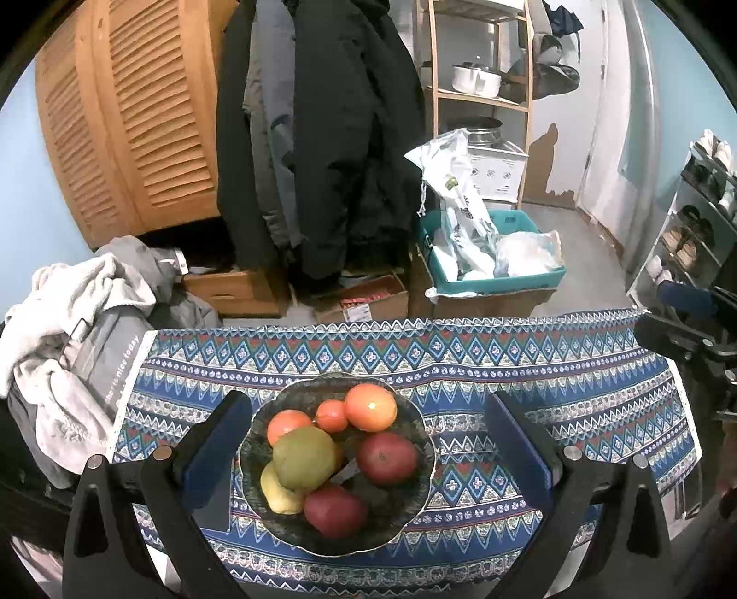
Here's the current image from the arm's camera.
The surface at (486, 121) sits 72 centimeters from the camera.
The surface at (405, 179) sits 56 centimeters from the camera.
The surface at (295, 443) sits 26 centimeters from the camera.
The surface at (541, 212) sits 147 centimeters from the camera.
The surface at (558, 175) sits 137 centimeters from the camera.
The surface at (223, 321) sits 97 centimeters from the camera.
